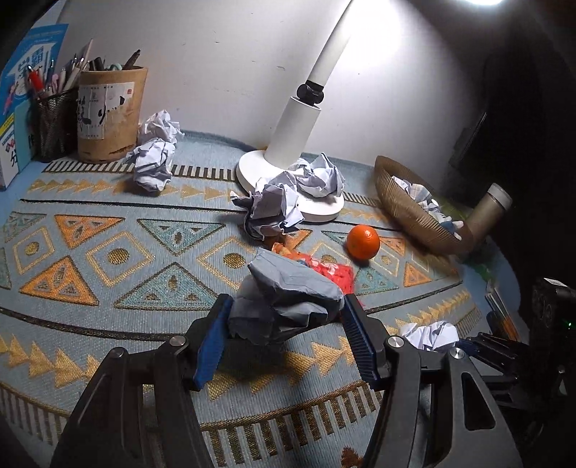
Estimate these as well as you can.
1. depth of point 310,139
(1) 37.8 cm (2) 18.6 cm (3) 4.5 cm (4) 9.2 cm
(1) 37.8 cm
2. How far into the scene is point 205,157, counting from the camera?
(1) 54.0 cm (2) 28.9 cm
(2) 28.9 cm
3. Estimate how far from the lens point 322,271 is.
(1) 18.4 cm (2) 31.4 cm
(1) 18.4 cm
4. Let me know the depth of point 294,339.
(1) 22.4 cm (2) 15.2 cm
(2) 15.2 cm
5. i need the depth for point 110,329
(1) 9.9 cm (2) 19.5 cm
(1) 9.9 cm
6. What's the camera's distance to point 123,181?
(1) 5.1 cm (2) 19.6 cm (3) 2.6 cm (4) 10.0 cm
(2) 19.6 cm
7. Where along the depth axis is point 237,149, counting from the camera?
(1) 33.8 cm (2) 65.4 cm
(1) 33.8 cm
